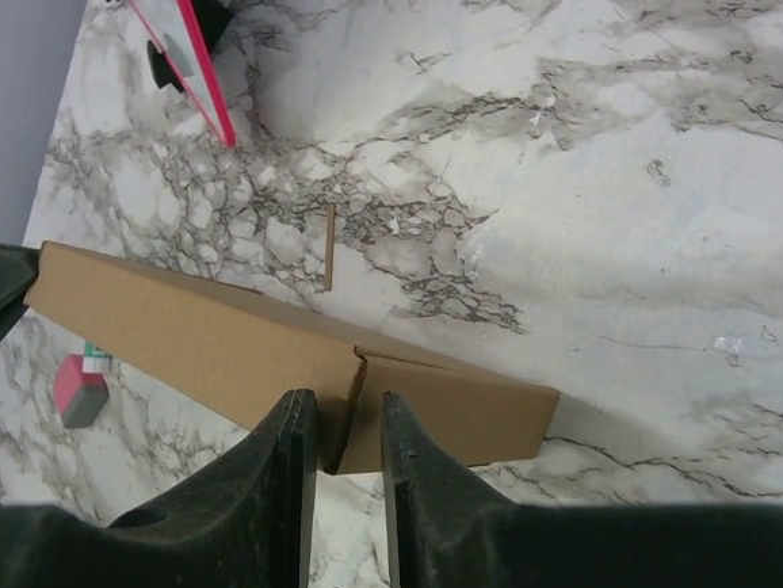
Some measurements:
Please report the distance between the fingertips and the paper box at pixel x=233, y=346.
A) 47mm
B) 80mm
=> A
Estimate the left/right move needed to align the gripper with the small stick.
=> 18mm left.
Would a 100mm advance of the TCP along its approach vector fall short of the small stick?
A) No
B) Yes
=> B
